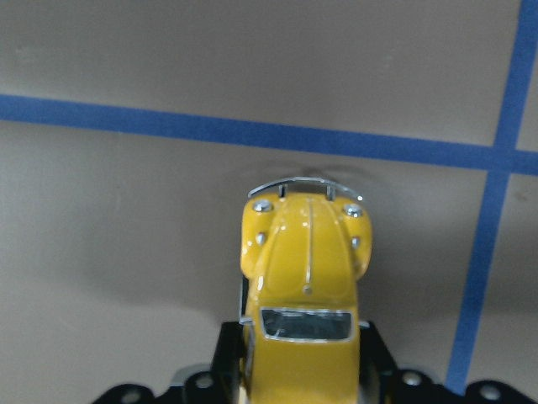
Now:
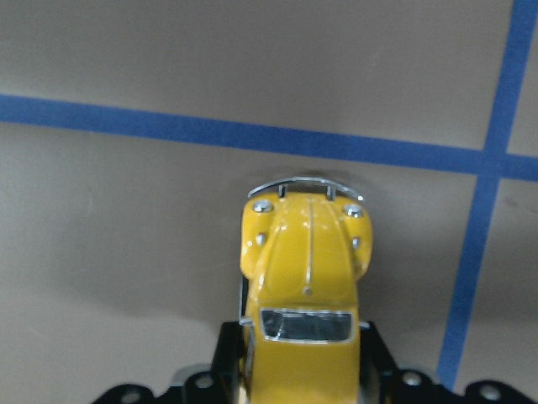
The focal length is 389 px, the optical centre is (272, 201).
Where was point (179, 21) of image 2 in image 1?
[202, 27]
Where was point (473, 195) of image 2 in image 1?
[484, 190]
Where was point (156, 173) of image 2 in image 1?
[180, 171]
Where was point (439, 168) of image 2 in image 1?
[450, 164]
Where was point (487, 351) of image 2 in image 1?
[499, 342]
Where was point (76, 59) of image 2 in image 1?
[106, 64]
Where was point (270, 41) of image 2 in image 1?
[287, 45]
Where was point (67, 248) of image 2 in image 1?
[96, 243]
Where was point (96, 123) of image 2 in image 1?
[124, 124]
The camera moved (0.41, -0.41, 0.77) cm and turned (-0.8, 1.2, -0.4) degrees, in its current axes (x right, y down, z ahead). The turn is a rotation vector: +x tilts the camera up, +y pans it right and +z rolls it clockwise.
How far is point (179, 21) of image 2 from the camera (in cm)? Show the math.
Same point in image 1: (202, 27)
Lens distortion: small
With the camera's turn undone = (202, 27) rotated by (0.8, -1.2, 0.4) degrees = (194, 19)
Shift in x = 194 - 179 = 15 px
Pixels from centre = 194 - 272 = -78 px
Depth = (focal length * move right - pixels from centre * move ahead) / shift = (389 * 0.41 - (-78) * 0.77) / 15 = (159.49 - (-60.06)) / 15 = 219.55 / 15 = 14.6 cm
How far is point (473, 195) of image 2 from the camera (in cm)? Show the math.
Same point in image 1: (484, 190)
Lens distortion: small
With the camera's turn undone = (484, 190) rotated by (0.8, -1.2, 0.4) degrees = (474, 186)
Shift in y = 186 - 195 = -9 px, too small to triangulate
Depth by eye ~ 16.3 cm
